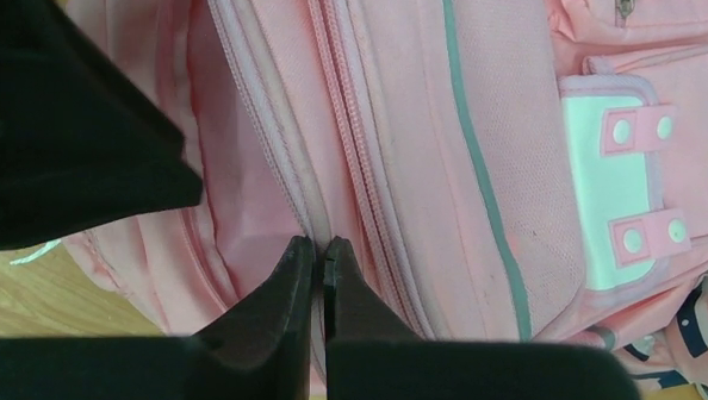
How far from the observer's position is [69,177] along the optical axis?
162 mm

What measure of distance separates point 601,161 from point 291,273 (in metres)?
0.206

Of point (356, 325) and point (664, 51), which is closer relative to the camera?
point (356, 325)

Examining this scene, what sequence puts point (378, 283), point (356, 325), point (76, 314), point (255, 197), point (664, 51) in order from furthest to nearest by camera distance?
point (76, 314)
point (664, 51)
point (255, 197)
point (378, 283)
point (356, 325)

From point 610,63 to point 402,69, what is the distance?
0.159 meters

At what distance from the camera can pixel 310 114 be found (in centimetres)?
14.5

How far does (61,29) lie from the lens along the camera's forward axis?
136mm

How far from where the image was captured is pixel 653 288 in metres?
0.295

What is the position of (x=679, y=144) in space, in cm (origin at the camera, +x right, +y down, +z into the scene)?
(18.7, -3.2, 29.4)

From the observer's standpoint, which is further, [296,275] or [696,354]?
[696,354]

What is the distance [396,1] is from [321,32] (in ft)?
0.113

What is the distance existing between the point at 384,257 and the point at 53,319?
0.898ft

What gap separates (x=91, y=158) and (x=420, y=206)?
0.108 metres

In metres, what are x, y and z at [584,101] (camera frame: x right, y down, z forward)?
(0.113, -0.048, 0.251)

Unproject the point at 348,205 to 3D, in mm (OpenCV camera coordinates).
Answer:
(-2, 2, 156)

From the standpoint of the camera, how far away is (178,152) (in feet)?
0.616

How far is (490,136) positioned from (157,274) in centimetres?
16.3

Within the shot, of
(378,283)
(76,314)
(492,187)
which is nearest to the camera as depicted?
(378,283)

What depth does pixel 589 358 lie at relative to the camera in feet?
0.110

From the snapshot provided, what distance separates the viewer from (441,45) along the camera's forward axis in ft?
0.610

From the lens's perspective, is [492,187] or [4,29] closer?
[4,29]

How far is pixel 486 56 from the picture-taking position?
0.693ft

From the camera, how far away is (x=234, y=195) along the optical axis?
9.86 inches
